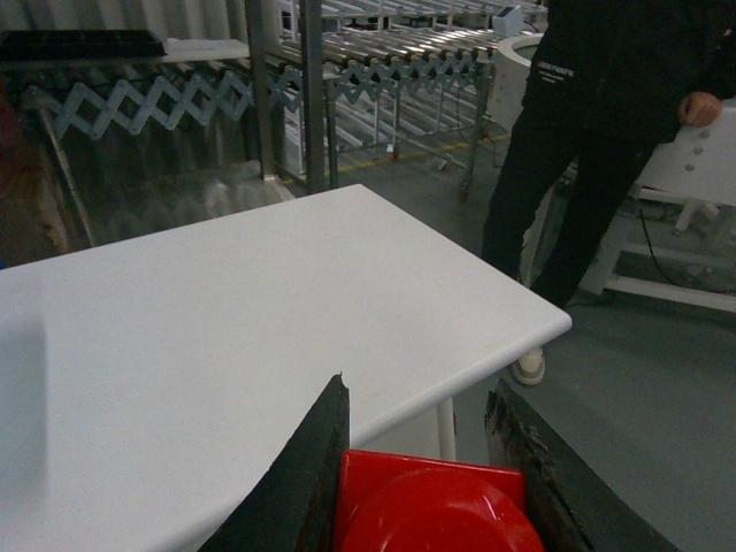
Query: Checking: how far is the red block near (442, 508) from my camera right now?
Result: ~2.6 inches.
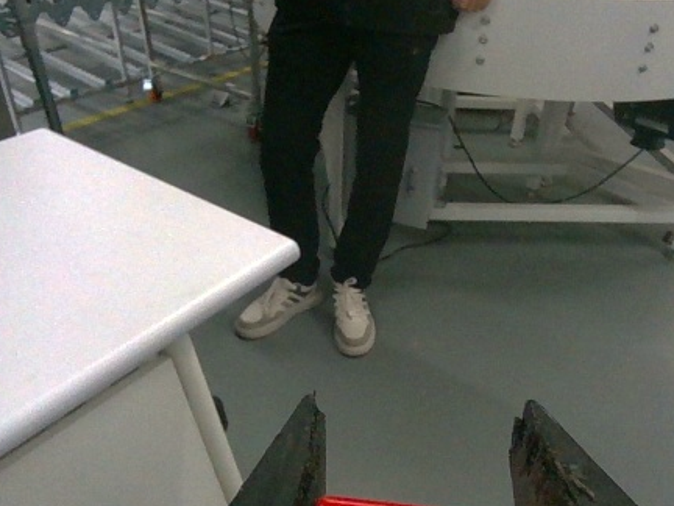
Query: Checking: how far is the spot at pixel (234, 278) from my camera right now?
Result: ~24.0 inches.
